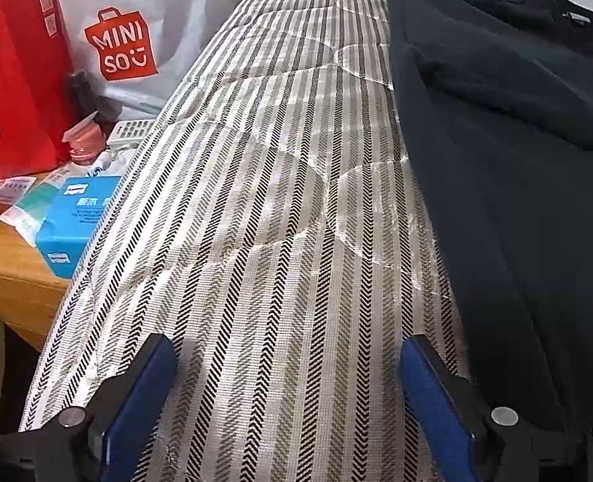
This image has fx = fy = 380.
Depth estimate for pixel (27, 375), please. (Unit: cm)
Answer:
50.3
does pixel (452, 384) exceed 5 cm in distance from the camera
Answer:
yes
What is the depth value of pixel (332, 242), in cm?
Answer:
14.8
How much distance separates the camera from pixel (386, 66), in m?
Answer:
0.252
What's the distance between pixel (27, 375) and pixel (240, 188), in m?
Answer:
0.611
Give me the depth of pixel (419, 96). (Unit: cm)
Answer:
18.6
